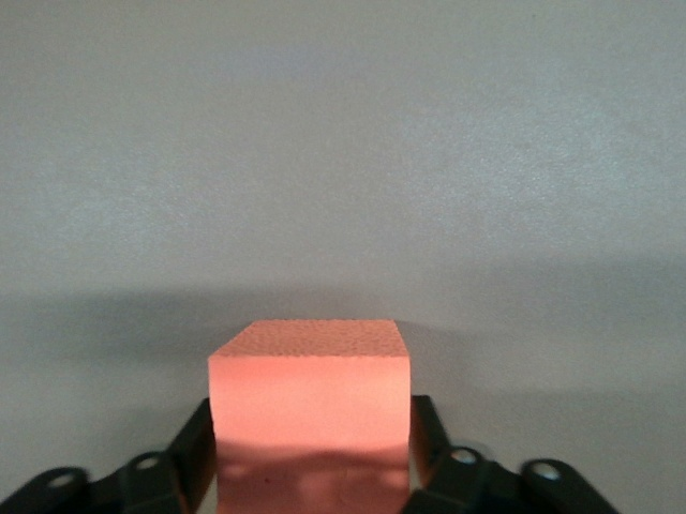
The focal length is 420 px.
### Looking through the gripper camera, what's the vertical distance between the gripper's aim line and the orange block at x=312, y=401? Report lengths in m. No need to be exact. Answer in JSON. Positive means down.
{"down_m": -0.02}

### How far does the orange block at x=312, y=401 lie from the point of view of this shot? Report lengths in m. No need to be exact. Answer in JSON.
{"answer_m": 0.12}

